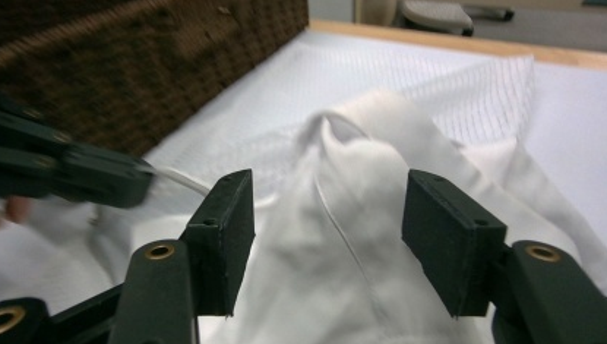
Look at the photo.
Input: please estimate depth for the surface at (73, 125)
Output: approx. 233 millimetres
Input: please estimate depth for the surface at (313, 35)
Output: approx. 437 millimetres
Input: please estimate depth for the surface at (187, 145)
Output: approx. 293 millimetres
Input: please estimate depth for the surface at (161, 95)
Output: approx. 288 millimetres
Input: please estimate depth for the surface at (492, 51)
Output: approx. 385 millimetres
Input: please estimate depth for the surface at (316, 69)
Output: approx. 372 millimetres
